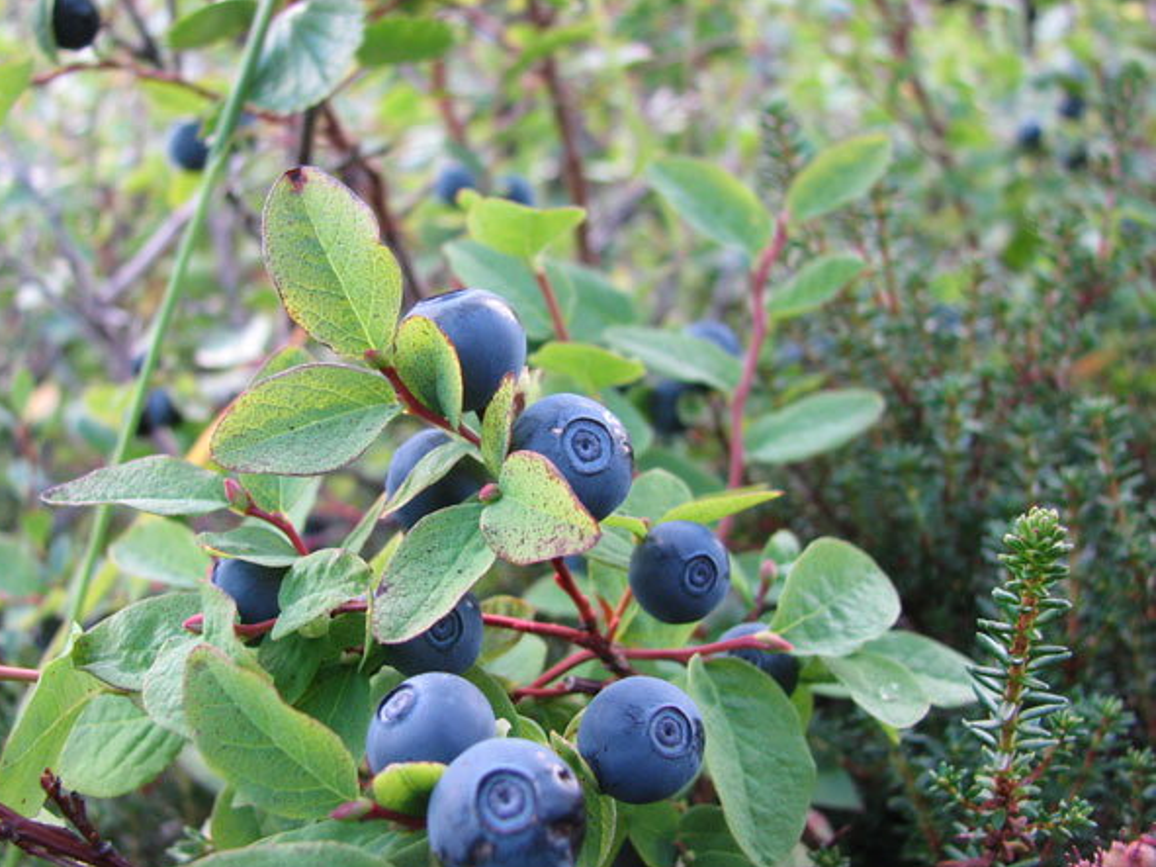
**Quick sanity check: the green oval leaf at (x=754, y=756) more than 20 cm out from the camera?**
Nope.

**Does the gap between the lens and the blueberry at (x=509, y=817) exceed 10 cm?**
Nope.

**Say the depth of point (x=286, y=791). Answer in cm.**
8.1 cm.

